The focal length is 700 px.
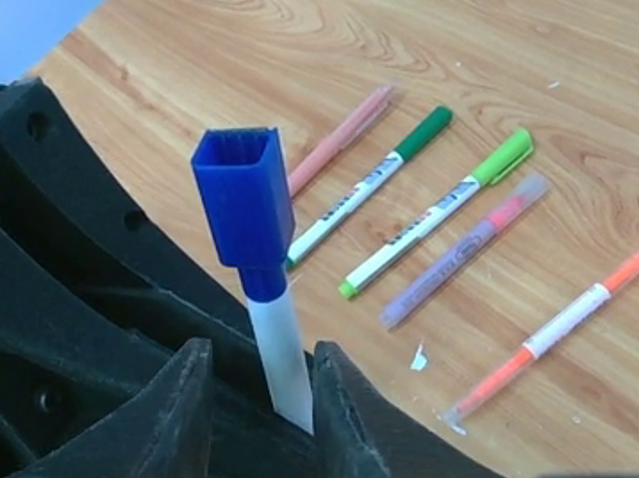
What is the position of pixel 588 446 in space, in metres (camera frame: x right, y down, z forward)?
(0.121, 0.094, 0.319)

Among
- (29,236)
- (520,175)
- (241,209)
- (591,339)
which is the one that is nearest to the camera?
(241,209)

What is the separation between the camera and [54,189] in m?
0.153

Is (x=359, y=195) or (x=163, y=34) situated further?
(x=163, y=34)

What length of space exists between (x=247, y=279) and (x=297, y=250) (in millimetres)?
293

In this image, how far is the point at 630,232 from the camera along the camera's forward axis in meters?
0.366

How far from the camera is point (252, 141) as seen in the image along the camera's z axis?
0.364 feet

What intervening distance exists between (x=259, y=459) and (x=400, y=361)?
21.9 cm

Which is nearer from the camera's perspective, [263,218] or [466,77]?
[263,218]

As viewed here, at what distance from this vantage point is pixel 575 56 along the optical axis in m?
0.438

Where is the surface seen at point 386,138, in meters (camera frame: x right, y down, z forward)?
(0.042, -0.064, 0.453)

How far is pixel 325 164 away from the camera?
0.453 meters

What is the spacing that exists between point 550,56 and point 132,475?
1.399 feet

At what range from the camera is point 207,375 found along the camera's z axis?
12.5 centimetres

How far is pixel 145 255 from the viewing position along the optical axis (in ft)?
0.538

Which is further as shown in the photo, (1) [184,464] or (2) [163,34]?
(2) [163,34]

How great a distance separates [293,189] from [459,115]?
0.372 ft

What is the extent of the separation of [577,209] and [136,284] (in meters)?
0.286

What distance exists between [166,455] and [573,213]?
339 millimetres

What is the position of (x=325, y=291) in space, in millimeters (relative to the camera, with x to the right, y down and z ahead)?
(3, 31, 407)

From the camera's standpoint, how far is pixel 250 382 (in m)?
0.168

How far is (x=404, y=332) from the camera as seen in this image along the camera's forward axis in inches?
14.84

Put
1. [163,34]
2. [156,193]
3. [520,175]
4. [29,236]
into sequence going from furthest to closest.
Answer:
[163,34], [156,193], [520,175], [29,236]
